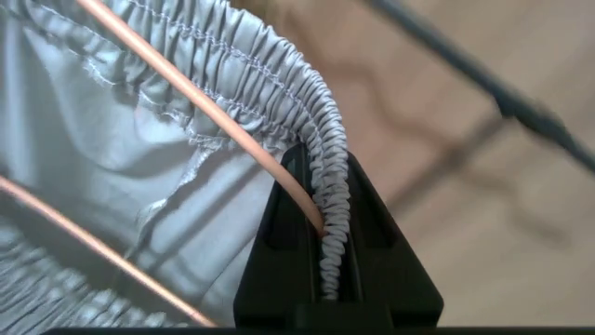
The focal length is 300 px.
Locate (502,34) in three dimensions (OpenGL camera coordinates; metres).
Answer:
(0.362, 0.233, -0.527)

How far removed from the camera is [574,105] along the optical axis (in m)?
0.57

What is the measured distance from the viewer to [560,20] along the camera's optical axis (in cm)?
50.2

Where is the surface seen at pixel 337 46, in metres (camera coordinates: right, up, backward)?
(0.083, 0.247, -0.615)

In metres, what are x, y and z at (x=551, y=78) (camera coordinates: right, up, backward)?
(0.469, 0.164, -0.552)

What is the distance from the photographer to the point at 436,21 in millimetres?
549

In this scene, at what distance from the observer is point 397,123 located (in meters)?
0.69

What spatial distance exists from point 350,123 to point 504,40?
33.0 cm

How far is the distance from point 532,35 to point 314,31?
0.38 metres

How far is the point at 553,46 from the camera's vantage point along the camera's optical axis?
525mm

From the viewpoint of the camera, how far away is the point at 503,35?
52.8cm

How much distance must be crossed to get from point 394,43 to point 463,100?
186mm

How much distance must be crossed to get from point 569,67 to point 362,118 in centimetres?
37.9

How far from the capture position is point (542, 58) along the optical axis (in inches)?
21.18

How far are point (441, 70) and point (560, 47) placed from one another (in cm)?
18.9

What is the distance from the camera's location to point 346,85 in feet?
2.20

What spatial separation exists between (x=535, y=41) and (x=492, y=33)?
75 millimetres

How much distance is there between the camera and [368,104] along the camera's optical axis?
68.5 cm
